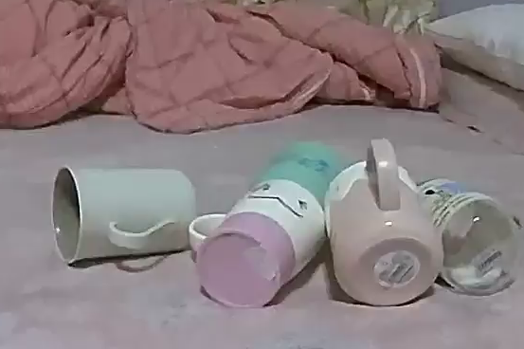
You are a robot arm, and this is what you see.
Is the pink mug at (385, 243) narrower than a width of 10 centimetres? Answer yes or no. yes
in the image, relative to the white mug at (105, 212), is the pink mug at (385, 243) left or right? right
